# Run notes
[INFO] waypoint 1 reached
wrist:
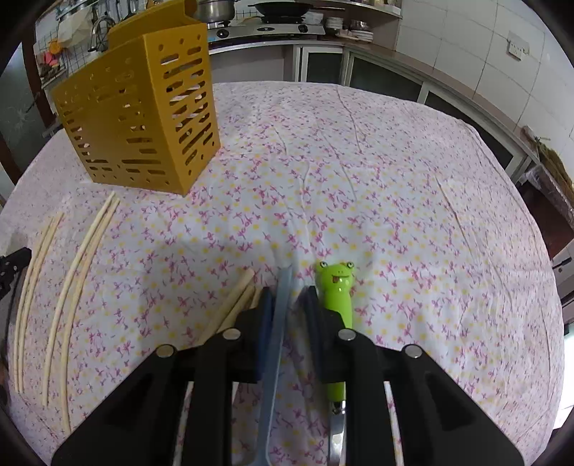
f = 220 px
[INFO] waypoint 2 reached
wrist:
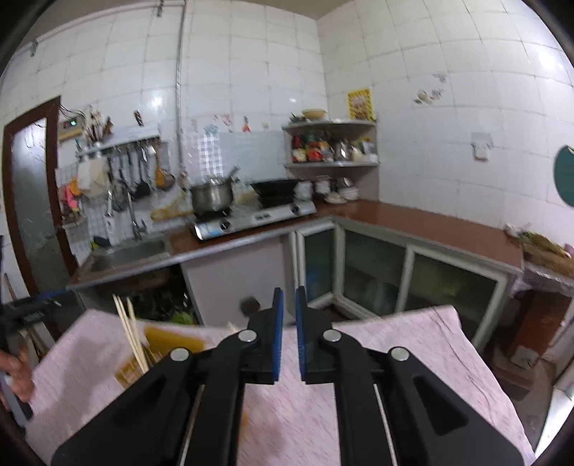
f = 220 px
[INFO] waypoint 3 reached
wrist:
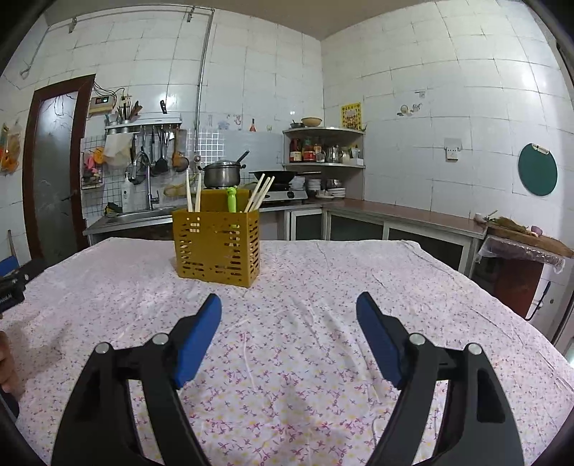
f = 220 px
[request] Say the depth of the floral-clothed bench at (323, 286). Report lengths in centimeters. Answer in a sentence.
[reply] It's about 38.1 cm away.
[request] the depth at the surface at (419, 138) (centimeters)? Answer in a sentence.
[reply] It's 138.8 cm away.
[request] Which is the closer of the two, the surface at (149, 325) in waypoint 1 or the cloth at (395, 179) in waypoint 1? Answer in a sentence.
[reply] It's the surface at (149, 325) in waypoint 1.
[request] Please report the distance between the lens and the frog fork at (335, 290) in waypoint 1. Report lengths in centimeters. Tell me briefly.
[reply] 11.8 cm or so.
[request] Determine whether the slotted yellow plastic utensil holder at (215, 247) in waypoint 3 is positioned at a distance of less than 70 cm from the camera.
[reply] Yes.
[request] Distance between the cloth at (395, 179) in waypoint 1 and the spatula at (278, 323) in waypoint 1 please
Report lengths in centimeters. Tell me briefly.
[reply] Best guess: 16.1 cm.
